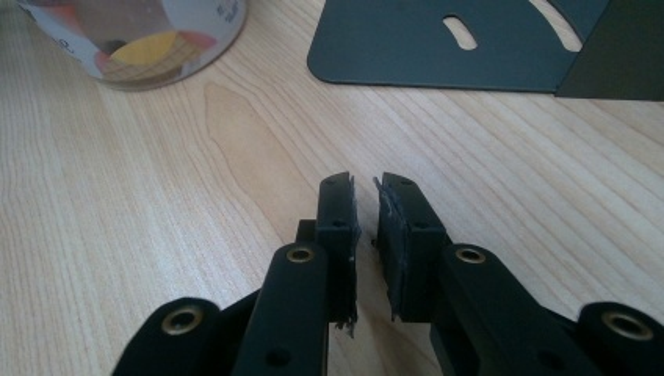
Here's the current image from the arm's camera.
**Question:** For this image, determine the depth of the point at (74, 296). Use cm. Return JSON.
**Answer:** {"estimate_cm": 11.5}

**Question:** Which is at less depth: the point at (163, 68) or the point at (376, 268)? Return JSON.
**Answer:** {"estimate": "point at (376, 268)"}

**Question:** Of the point at (423, 343) and the point at (113, 146), is the latter farther from the camera? Return JSON.
**Answer:** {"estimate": true}

**Question:** Say whether the point at (199, 279) is located less than 20 centimetres from the camera that shot this. Return JSON.
**Answer:** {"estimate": true}

